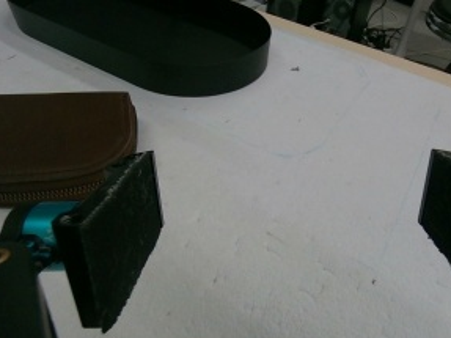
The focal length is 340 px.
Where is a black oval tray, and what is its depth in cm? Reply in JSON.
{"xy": [186, 47], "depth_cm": 35.3}
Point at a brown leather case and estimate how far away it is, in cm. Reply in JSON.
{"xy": [27, 148], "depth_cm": 19.3}
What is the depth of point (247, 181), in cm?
23.1
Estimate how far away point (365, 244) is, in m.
0.203
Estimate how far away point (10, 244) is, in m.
0.067
